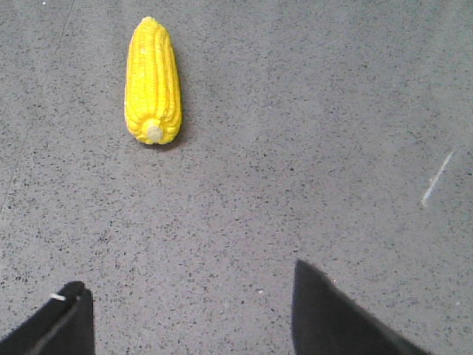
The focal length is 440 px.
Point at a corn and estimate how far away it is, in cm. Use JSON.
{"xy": [153, 81], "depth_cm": 37.8}
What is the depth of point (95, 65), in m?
0.468
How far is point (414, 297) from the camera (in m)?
0.303
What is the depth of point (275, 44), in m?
0.495
